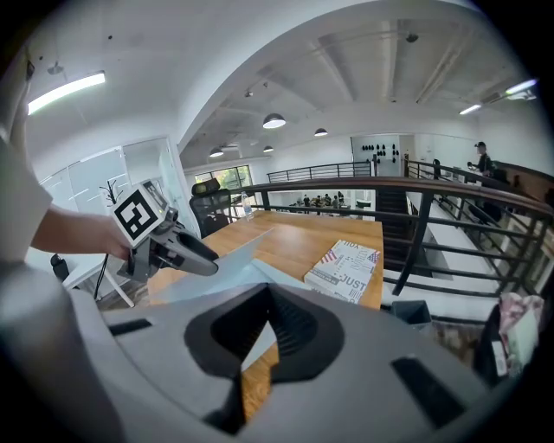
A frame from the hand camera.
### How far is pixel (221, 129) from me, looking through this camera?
Approximately 14.8 feet

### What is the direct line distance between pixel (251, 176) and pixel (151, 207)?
Approximately 25.1 feet

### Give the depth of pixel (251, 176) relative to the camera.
Approximately 23.9 feet

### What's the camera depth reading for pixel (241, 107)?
Approximately 11.5 feet

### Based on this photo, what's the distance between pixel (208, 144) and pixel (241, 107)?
Approximately 7.4 feet

